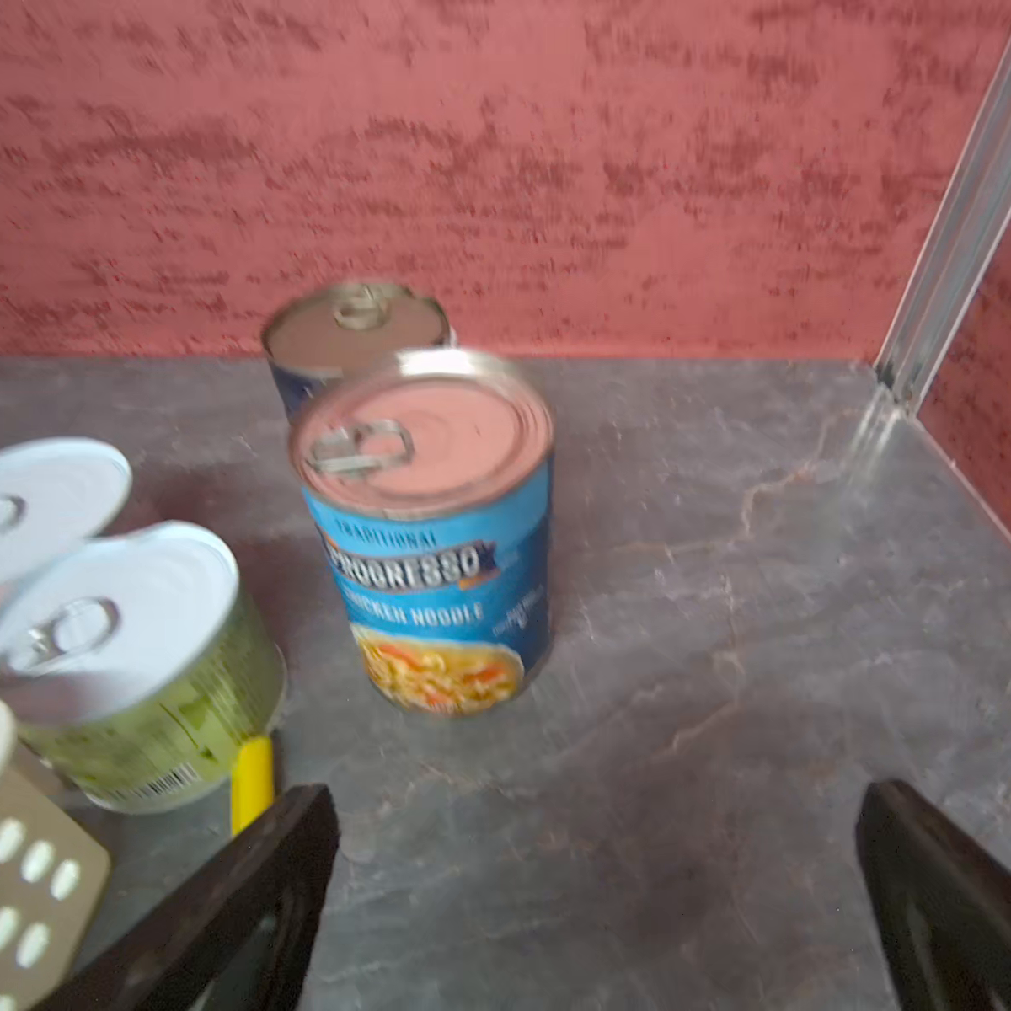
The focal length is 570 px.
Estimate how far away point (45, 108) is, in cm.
34.1
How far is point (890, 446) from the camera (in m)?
0.378
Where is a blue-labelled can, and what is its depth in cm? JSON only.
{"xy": [420, 451], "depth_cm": 18.2}
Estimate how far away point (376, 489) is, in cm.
16.9
